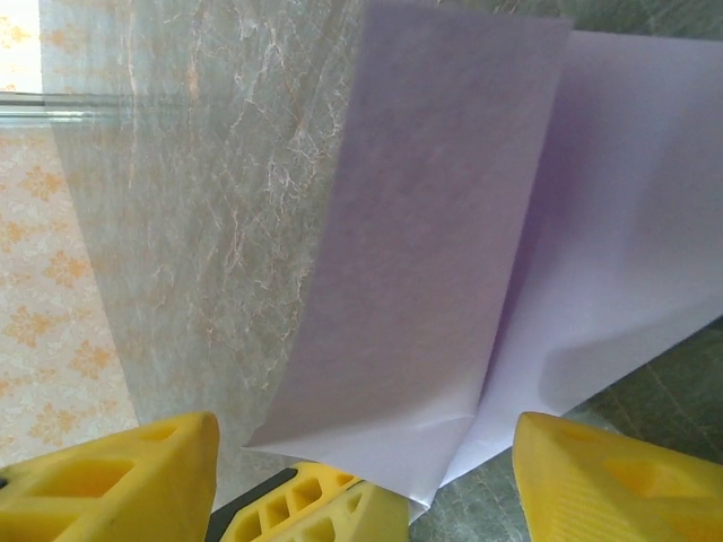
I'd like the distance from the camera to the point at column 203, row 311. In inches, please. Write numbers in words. eleven inches
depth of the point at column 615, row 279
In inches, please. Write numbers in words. three inches
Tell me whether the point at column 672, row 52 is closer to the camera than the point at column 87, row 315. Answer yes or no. yes
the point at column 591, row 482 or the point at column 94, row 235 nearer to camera the point at column 591, row 482
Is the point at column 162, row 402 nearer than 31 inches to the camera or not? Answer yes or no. yes
